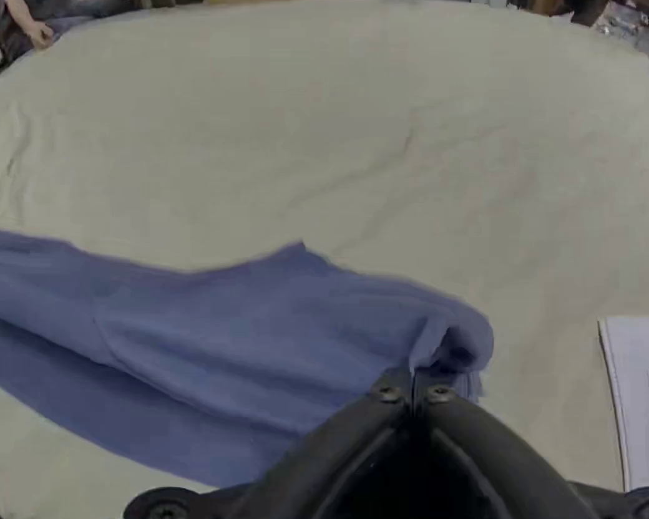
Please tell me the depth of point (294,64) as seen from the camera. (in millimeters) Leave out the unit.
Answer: 477
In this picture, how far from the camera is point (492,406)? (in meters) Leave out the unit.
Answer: 0.189
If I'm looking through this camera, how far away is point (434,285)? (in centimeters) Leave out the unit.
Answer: 24.2
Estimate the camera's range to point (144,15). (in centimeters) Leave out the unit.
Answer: 85.7
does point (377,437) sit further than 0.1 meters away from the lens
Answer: no
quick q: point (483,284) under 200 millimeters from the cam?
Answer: no
